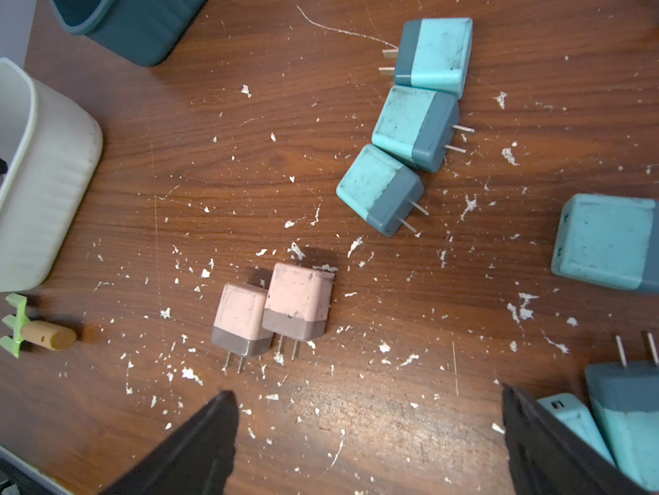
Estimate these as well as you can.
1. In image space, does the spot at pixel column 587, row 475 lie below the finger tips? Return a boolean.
True
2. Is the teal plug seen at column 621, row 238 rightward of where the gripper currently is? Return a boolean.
True
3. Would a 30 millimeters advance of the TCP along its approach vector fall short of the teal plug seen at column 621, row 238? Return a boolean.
True
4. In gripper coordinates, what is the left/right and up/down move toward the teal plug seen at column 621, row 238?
Right by 128 millimeters; up by 32 millimeters
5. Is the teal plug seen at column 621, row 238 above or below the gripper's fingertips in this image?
Above
